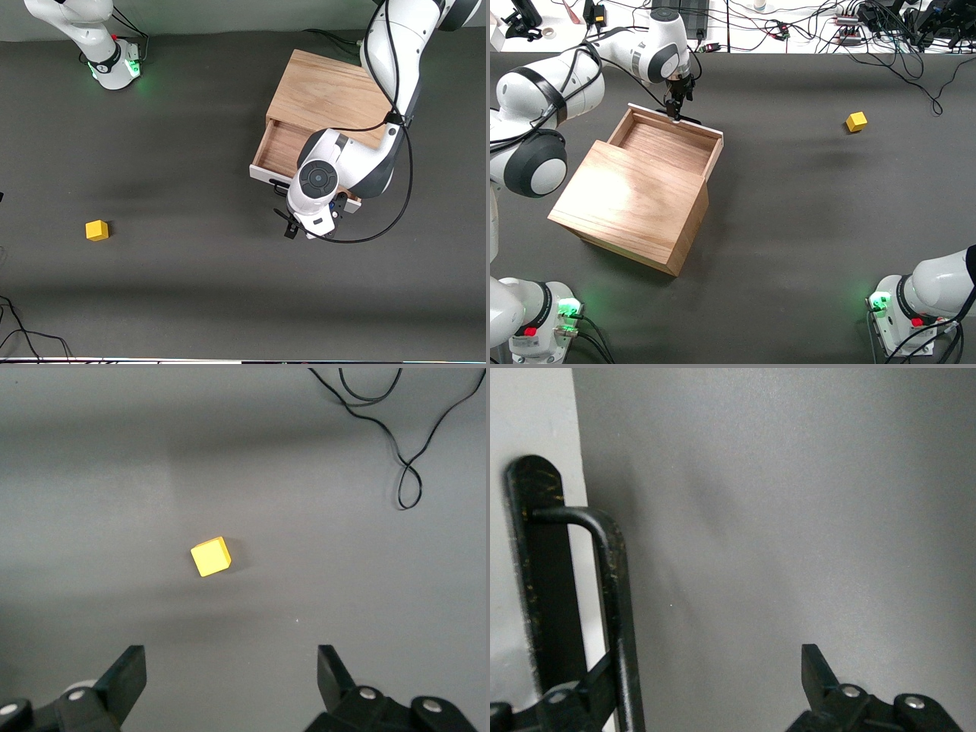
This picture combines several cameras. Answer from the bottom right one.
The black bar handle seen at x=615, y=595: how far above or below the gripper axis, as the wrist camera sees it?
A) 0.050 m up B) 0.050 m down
A)

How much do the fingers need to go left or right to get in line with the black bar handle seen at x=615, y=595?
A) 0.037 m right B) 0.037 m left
B)

